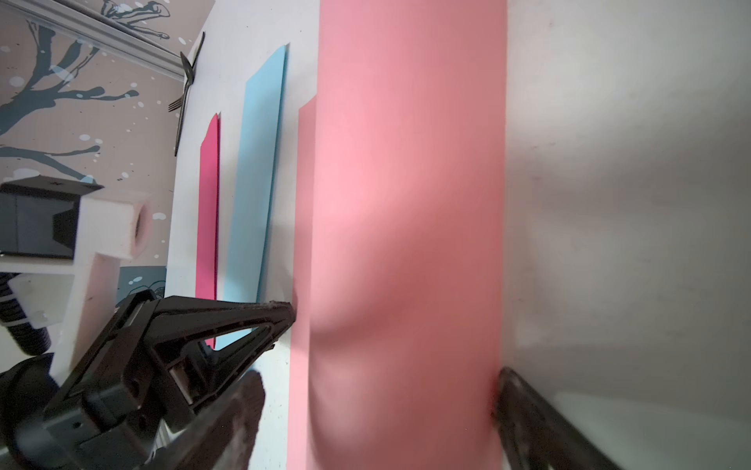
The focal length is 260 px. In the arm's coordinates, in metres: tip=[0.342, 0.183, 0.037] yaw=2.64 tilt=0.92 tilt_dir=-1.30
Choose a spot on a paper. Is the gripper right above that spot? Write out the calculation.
Paper: pixel (403, 71)
Spot straight below the gripper: (435, 364)
Offset right in the picture ~ 0.022 m (measured in the arm's xy plane; from this camera angle, the point appears left of the landing spot)
Offset up in the picture ~ 0.092 m
Picture right, in the arm's axes = (cos(yaw), sin(yaw)) = (cos(2.64), sin(2.64)) = (-0.877, 0.481)
Picture up, in the arm's axes = (-sin(yaw), cos(yaw)) = (-0.481, -0.877)
Move = offset right * picture right + offset up * picture up = 0.022 * (-0.877, 0.481) + 0.092 * (-0.481, -0.877) = (-0.064, -0.070) m
New position = tip + move = (0.342, 0.183) + (-0.064, -0.070) = (0.278, 0.113) m
Distance to move = sqrt((-0.064)**2 + (-0.070)**2) = 0.095 m
Lined up (within 0.02 m)? 0.095 >= 0.02, so no
